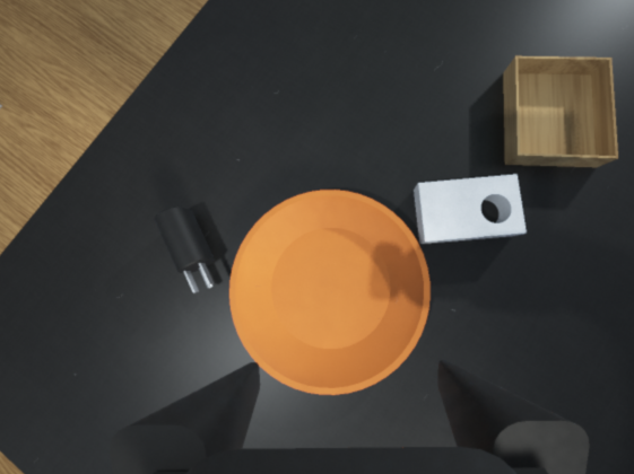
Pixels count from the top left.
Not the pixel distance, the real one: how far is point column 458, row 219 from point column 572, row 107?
Approximately 145 mm.

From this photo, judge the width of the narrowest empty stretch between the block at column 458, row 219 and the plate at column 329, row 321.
Approximately 4 mm.

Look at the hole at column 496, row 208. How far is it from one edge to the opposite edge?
Approximately 23 mm.

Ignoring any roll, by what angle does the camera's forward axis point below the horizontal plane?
Approximately 80°.

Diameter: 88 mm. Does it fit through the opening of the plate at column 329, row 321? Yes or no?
Yes.

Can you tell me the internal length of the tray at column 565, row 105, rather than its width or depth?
Approximately 79 mm.

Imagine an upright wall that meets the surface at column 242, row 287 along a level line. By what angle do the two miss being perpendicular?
Approximately 34°.

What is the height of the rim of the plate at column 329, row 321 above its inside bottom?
Approximately 14 mm.

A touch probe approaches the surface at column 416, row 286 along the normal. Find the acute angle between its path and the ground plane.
Approximately 56°.

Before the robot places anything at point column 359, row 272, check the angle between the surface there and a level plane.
Approximately 0°.

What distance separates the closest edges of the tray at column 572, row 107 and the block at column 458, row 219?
Approximately 15 mm.

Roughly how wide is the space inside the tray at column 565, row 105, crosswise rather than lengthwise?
Approximately 71 mm.

